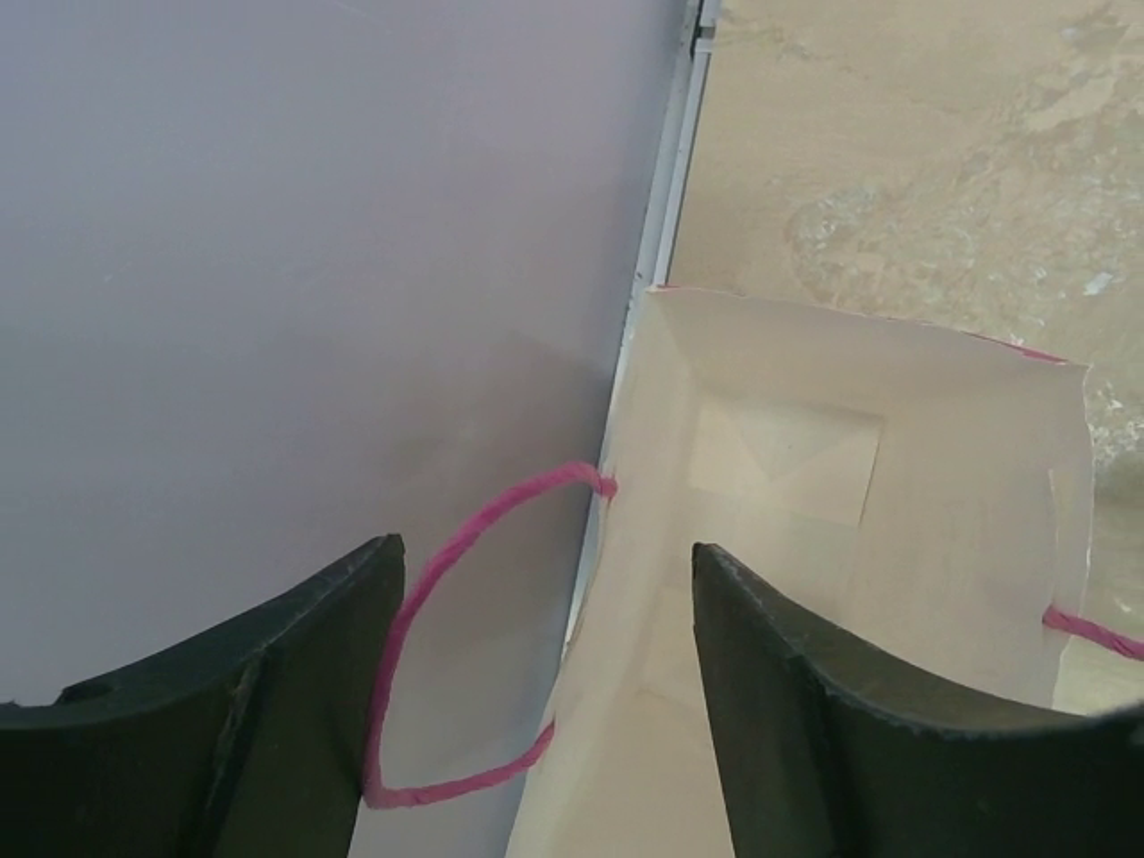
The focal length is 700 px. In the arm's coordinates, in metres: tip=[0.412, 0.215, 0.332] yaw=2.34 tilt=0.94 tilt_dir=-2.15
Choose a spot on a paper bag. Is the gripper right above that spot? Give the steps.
Paper bag: at (896, 469)
Spot straight below the gripper: (707, 504)
Offset right in the image ≈ 0.114 m
Offset up in the image ≈ 0.023 m
Image right, in the arm's axes = (cos(yaw), sin(yaw)) = (cos(2.34), sin(2.34)) = (-0.696, 0.718)
Image up, in the arm's axes = (-sin(yaw), cos(yaw)) = (-0.718, -0.696)
Move = offset right × image right + offset up × image up = 0.114 × (-0.696, 0.718) + 0.023 × (-0.718, -0.696) = (-0.096, 0.066) m
Target = tip + move = (0.412, 0.215) + (-0.096, 0.066) = (0.316, 0.281) m
Length of the move = √((-0.096)² + 0.066²) = 0.116 m
Lined up (within 0.02 m)? 0.116 ≥ 0.02, so no
